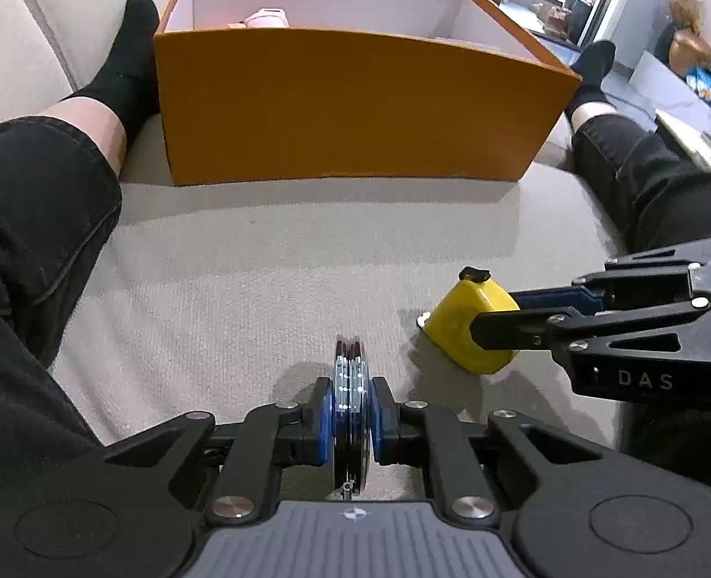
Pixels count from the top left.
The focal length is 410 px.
Q1. Compare the surface at [286, 382] with the surface at [235, 498]: which one is closer to the camera?
A1. The surface at [235, 498]

Q2. What distance separates the surface at [659, 424] from the surface at [300, 51]?
A2. Approx. 319 mm

Q3. So how far away from us is the surface at [419, 377] in this picture?
A3. Approx. 225 mm

